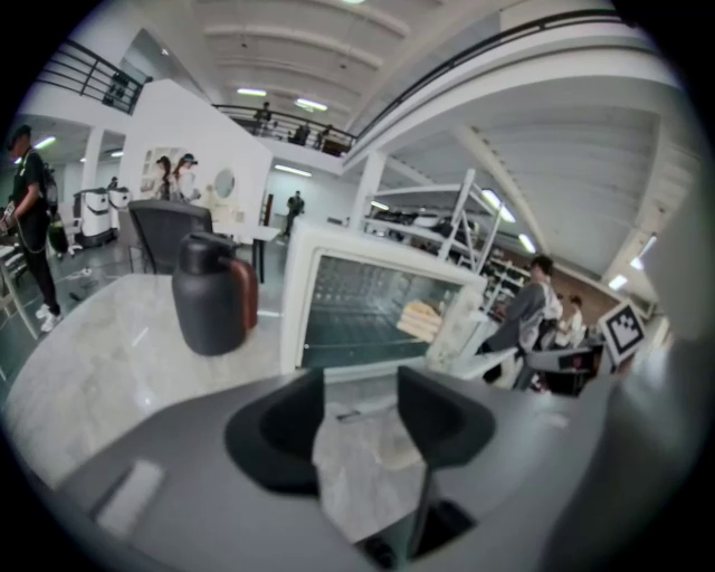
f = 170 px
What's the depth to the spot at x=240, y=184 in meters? about 2.45 m
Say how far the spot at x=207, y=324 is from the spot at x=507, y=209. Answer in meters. about 3.85 m
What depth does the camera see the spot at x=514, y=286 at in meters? about 4.17 m
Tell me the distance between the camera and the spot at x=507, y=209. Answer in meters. about 2.27 m
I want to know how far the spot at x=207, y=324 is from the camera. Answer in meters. about 0.22 m
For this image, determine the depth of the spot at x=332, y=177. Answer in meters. about 4.32 m
